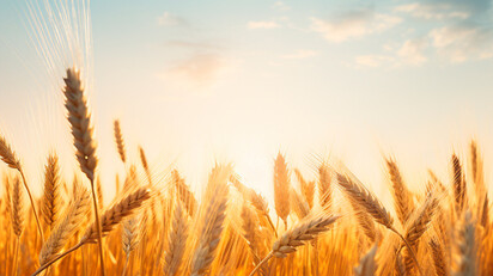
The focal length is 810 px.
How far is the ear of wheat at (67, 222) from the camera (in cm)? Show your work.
Edge pixels: (86, 189), (42, 266)
Actual span ≈ 7.0 cm
Span in pixels = √((86 - 42)² + (266 - 189)²) = 89 px
Depth = focal length × actual span / span in pixels = 810 × 7.0 / 89 = 63.7 cm
